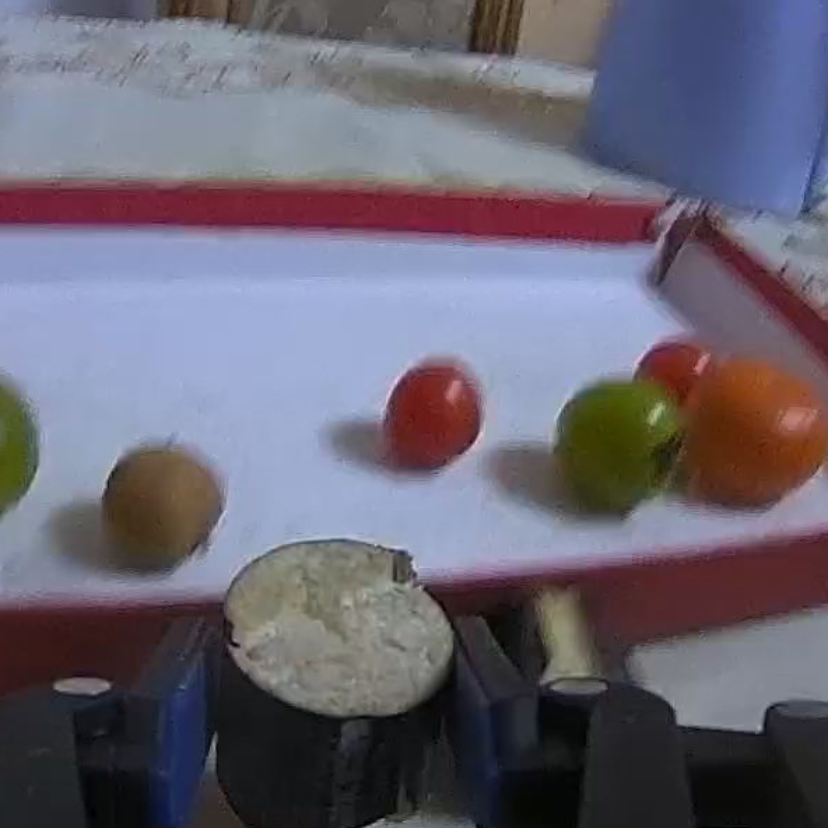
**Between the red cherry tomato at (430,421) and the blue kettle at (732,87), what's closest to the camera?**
red cherry tomato

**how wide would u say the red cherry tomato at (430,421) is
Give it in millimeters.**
25

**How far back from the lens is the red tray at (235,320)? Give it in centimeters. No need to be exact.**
33

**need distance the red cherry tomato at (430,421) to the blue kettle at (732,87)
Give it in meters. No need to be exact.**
0.35

